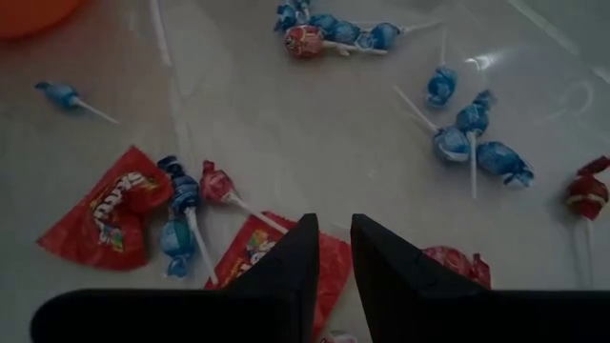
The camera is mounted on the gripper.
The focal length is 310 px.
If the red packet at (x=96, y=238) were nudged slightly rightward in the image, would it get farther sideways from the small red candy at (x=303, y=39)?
No

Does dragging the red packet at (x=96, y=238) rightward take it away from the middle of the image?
No

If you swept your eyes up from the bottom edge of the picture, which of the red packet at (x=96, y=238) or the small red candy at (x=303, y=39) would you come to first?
The red packet

